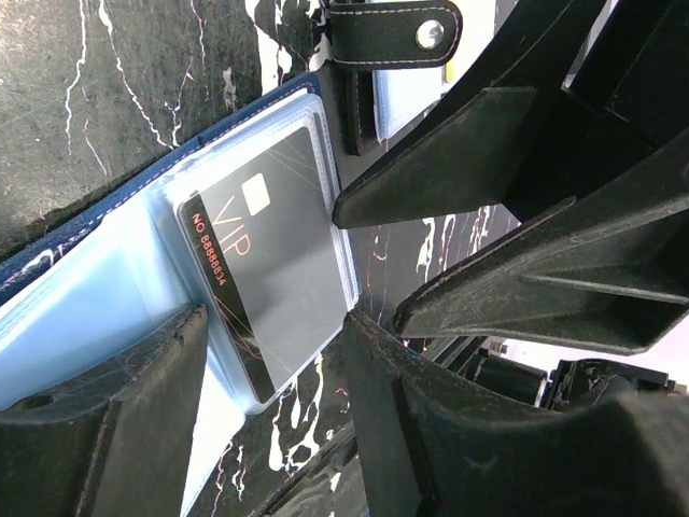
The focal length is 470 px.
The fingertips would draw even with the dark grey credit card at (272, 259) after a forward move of 1.7 cm.
